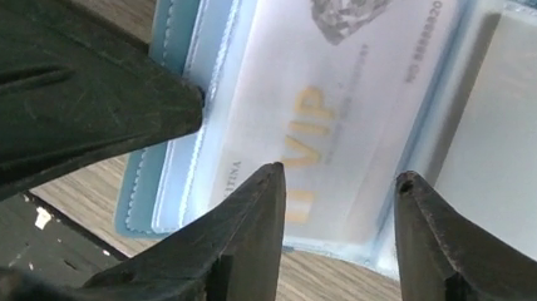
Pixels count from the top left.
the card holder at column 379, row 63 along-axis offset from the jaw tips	2.7 cm
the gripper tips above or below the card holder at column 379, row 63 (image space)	below
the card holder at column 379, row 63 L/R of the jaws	right
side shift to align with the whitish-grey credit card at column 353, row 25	right: 0.4 cm
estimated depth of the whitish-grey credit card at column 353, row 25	14.7 cm
